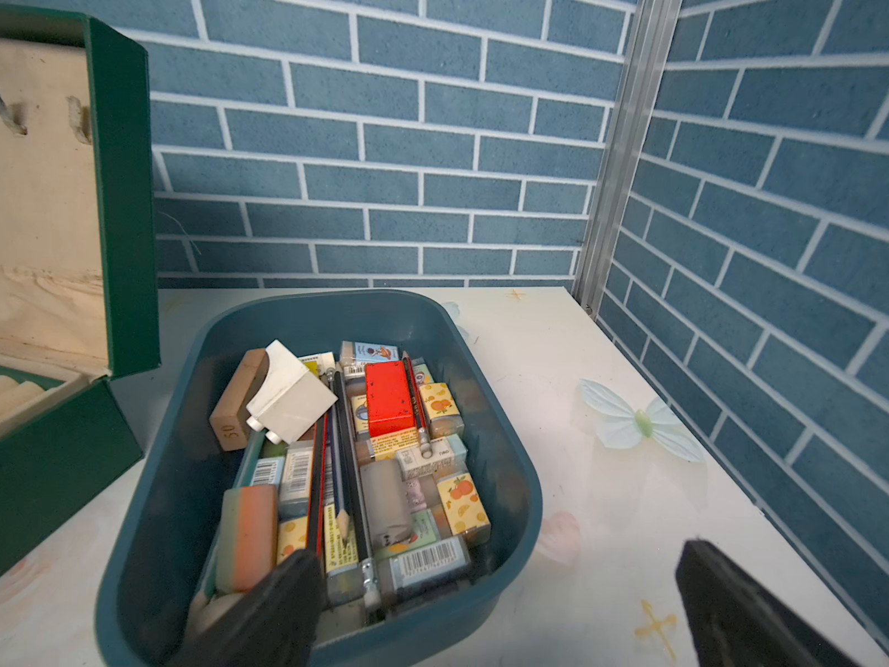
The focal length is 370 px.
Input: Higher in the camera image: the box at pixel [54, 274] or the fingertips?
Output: the box at pixel [54, 274]
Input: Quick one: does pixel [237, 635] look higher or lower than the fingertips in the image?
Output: lower
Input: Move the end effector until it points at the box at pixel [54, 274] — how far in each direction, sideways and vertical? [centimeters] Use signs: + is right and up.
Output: (-27.2, 2.2)
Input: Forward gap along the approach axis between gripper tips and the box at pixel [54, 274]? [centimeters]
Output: 16.1
